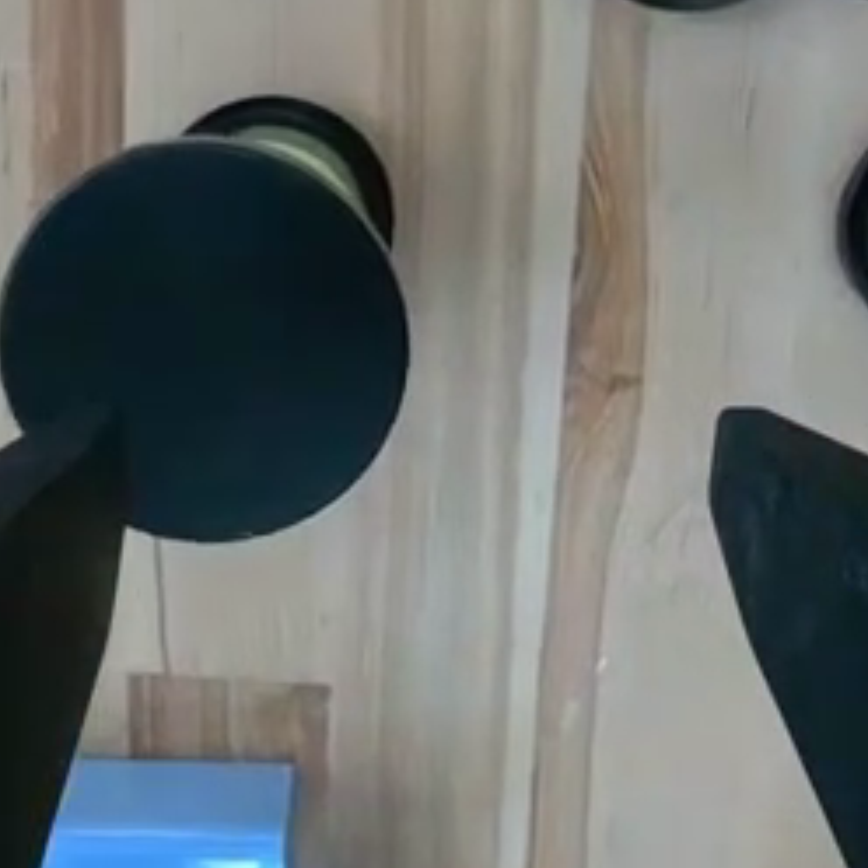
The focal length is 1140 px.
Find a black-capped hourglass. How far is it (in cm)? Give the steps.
Location: (208, 327)
Edges: (180, 139), (225, 539)
Size in pixels = sqrt((225 - 180)^2 + (539 - 139)^2) = 403 px
Actual size: about 4.6 cm
Depth = focal length * actual size / size in pixels = 1140 * 4.6 / 403 = 13.0 cm
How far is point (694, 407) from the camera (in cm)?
22.5
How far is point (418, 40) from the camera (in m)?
0.214
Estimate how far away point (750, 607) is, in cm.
9.9
